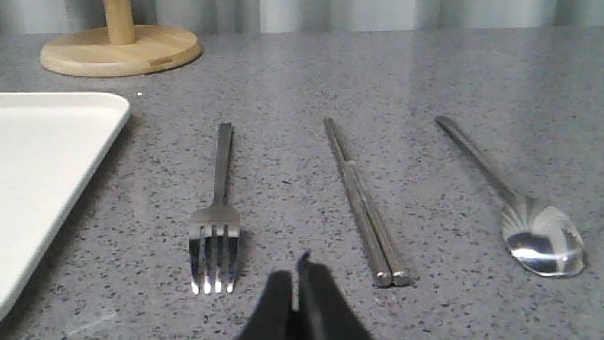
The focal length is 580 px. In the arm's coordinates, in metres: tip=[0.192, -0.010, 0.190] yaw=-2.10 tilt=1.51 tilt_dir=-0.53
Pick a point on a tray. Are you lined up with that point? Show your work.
Tray: at (2, 162)
Going straight down, the gripper lands: below the picture
Error right in the picture ≈ -0.184 m
Error up in the picture ≈ 0.235 m
Picture right, in the arm's axes = (cos(yaw), sin(yaw)) = (cos(-2.10), sin(-2.10)) = (-0.505, -0.863)
Picture up, in the arm's axes = (-sin(yaw), cos(yaw)) = (0.863, -0.505)
Move = error right × picture right + error up × picture up = -0.184 × (-0.505, -0.863) + 0.235 × (0.863, -0.505) = (0.296, 0.040) m
Goal = tip + move = (0.192, -0.010) + (0.296, 0.040) = (0.488, 0.030) m
Distance to move = √(0.296² + 0.040²) = 0.299 m
Lined up (within 0.02 m)? 0.299 ≥ 0.02, so no
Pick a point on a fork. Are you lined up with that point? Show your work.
Fork: at (214, 225)
Going straight down, the gripper lands: below the picture
Error right in the picture ≈ -0.041 m
Error up in the picture ≈ 0.141 m
Picture right, in the arm's axes = (cos(yaw), sin(yaw)) = (cos(-2.10), sin(-2.10)) = (-0.505, -0.863)
Picture up, in the arm's axes = (-sin(yaw), cos(yaw)) = (0.863, -0.505)
Move = error right × picture right + error up × picture up = -0.041 × (-0.505, -0.863) + 0.141 × (0.863, -0.505) = (0.142, -0.036) m
Goal = tip + move = (0.192, -0.010) + (0.142, -0.036) = (0.334, -0.046) m
Distance to move = √(0.142² + (-0.036)²) = 0.146 m
Lined up (within 0.02 m)? 0.146 ≥ 0.02, so no
